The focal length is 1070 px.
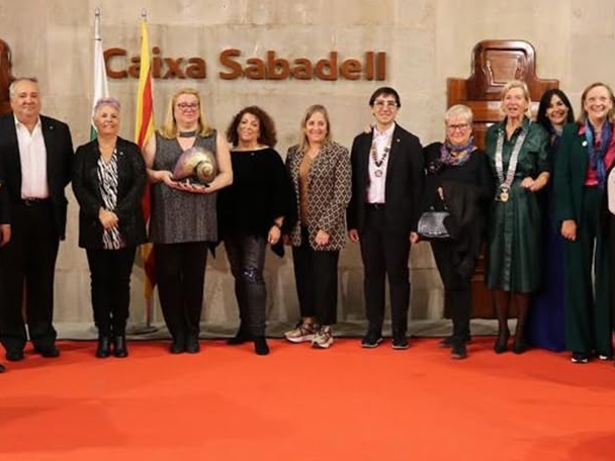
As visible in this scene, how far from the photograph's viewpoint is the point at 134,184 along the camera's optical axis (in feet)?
20.8

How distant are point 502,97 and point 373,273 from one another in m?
1.45

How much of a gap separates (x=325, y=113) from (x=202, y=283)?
130 cm

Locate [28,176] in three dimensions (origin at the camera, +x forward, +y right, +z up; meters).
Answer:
(6.34, -1.62, 0.32)

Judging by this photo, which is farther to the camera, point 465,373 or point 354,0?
point 354,0

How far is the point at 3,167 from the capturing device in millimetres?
6147

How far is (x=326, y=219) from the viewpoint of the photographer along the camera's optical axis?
6.60 meters

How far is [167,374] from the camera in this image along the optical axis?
19.7 feet

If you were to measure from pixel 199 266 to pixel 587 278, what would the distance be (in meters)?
2.35

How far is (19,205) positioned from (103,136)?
622mm

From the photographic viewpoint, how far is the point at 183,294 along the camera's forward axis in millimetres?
6640

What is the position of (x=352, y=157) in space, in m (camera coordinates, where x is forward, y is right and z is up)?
(6.65, 0.28, 0.46)

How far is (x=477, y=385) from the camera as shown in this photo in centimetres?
563

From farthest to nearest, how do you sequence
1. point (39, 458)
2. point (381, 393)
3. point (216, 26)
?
point (216, 26)
point (381, 393)
point (39, 458)

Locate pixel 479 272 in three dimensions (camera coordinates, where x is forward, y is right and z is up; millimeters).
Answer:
(7743, 1261, -307)

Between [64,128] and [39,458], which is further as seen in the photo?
[64,128]

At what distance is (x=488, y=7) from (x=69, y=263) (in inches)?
139

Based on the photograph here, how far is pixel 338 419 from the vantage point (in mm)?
4967

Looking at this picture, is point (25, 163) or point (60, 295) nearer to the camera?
point (25, 163)

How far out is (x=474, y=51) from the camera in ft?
24.9

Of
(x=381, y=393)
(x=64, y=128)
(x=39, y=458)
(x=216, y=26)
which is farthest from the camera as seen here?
(x=216, y=26)

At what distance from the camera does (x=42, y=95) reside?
7.72 metres

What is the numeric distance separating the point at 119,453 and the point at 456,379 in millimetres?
2055
